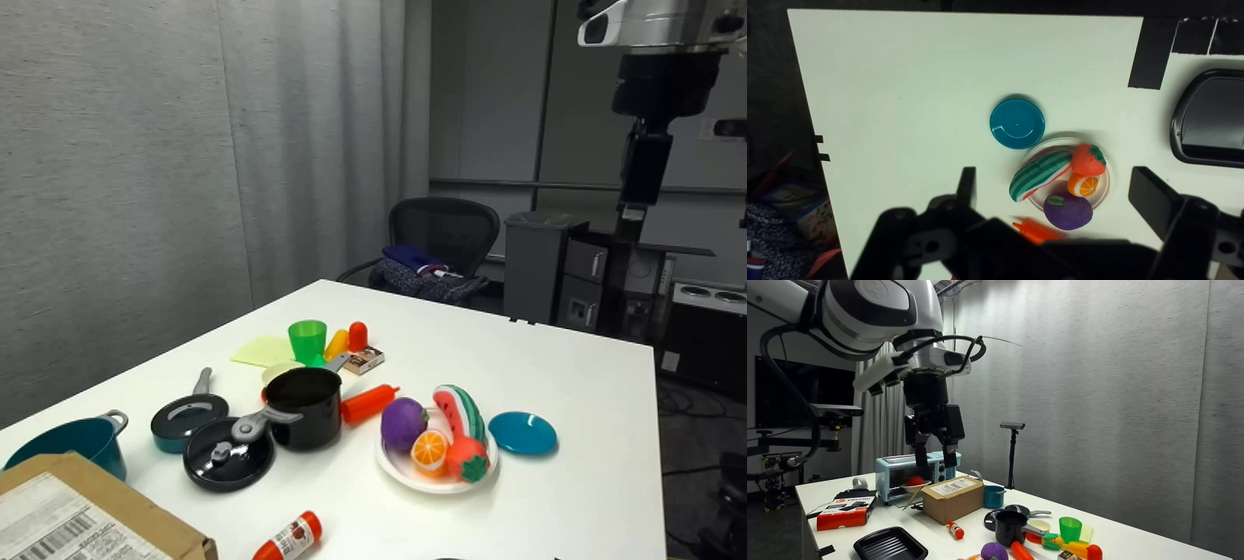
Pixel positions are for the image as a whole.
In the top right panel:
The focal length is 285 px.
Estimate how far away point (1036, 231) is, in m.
0.589
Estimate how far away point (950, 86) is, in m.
0.517
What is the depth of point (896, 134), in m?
0.573
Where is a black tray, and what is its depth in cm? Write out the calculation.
Location: (1212, 116)
Endpoints: (1206, 71), (1206, 165)
Apparent size = 165 − 71 = 94 px
Real size ≈ 15.3 cm
Distance = focal length × real size ÷ apparent size = 285 × 15.3 ÷ 94 = 46.4 cm
